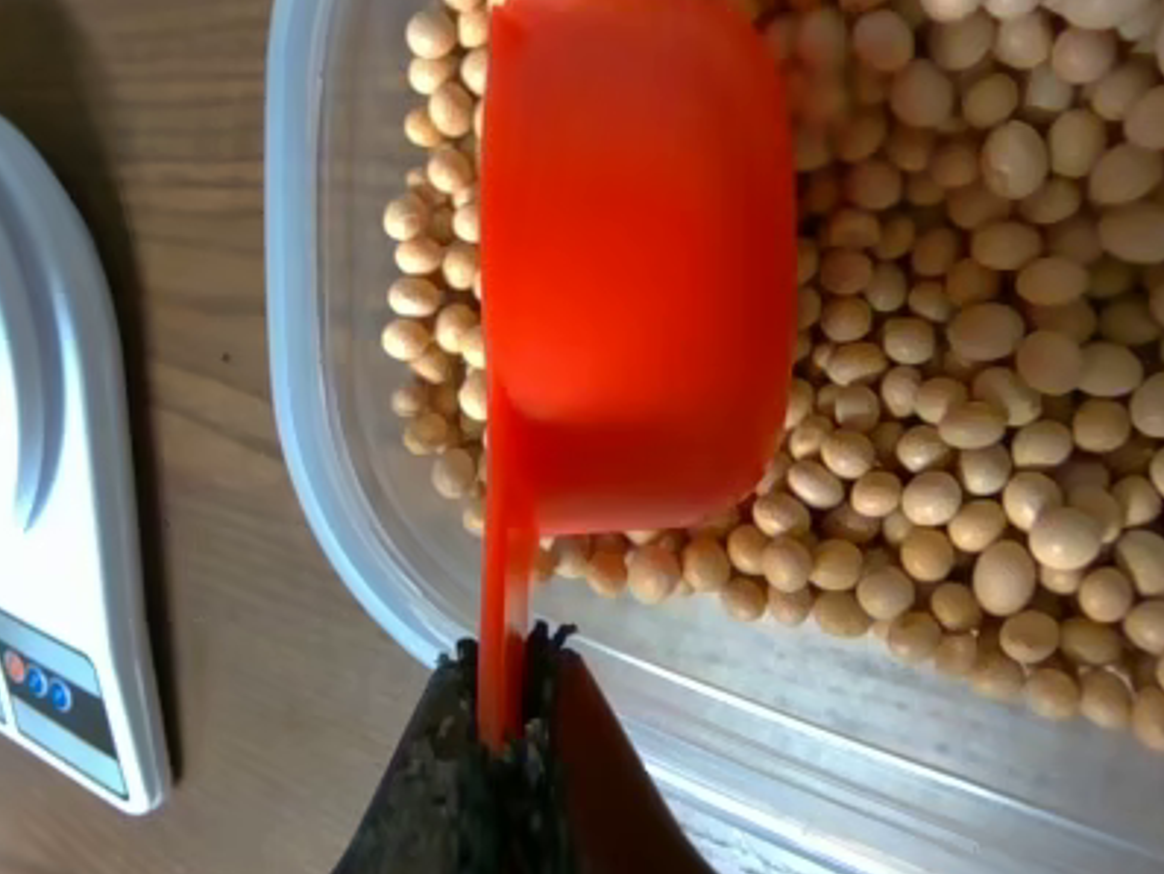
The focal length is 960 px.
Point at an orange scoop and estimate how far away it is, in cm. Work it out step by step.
Pixel: (640, 291)
Opposite edges: (489, 367), (785, 369)
Apparent span = √((785 − 489)² + (369 − 367)²) = 296 px
Actual span ≈ 2.9 cm
Depth = focal length × actual span ÷ apparent span = 960 × 2.9 ÷ 296 = 9.4 cm
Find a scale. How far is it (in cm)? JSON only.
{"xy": [13, 558], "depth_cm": 29.4}
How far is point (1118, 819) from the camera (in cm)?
9.8
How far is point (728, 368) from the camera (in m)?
0.09
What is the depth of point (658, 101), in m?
0.09
